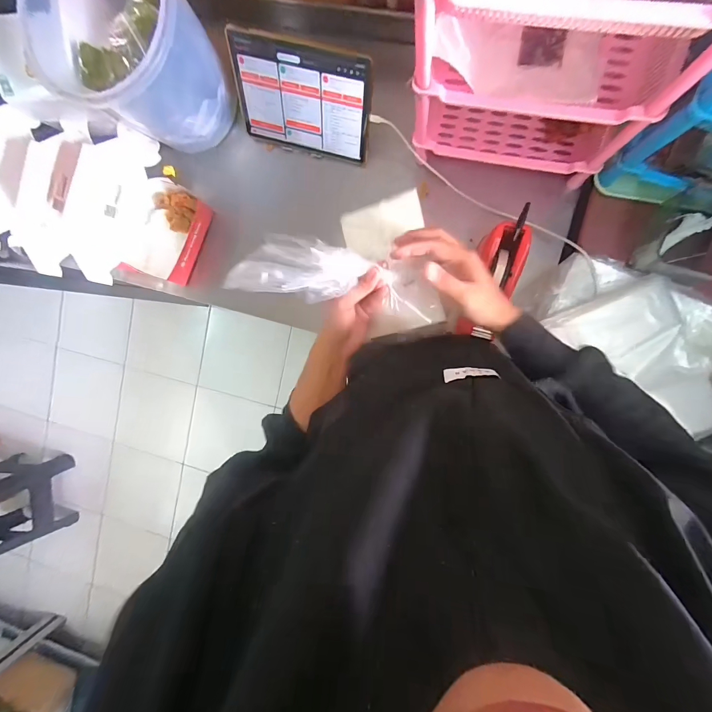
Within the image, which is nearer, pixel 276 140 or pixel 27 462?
pixel 276 140

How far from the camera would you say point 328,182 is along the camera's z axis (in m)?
0.694

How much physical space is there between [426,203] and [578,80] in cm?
27.3

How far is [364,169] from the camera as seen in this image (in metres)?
0.650

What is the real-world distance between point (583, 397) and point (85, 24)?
37.84 inches

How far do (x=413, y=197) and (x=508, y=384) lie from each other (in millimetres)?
282

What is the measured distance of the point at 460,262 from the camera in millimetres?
356

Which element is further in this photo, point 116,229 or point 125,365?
point 125,365

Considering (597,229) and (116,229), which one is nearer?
(597,229)

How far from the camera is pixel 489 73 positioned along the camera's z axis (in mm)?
454

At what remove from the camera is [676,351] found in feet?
1.749

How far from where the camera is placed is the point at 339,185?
0.690 meters

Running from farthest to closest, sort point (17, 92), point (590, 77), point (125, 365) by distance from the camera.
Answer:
point (125, 365) → point (17, 92) → point (590, 77)

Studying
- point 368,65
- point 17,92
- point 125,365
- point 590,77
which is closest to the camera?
point 590,77

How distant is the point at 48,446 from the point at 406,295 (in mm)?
2353

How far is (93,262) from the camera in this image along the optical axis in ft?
2.143

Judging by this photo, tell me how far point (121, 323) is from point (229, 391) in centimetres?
62.5

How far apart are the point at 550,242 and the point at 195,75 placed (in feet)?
2.247

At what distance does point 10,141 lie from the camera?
0.672 meters

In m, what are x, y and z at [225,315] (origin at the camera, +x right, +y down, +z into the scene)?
(-0.645, -0.201, 1.654)

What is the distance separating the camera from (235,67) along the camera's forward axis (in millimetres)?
592

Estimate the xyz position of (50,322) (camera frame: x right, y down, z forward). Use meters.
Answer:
(-1.888, -0.210, 2.074)

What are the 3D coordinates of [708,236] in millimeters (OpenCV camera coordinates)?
(555, -188, 528)
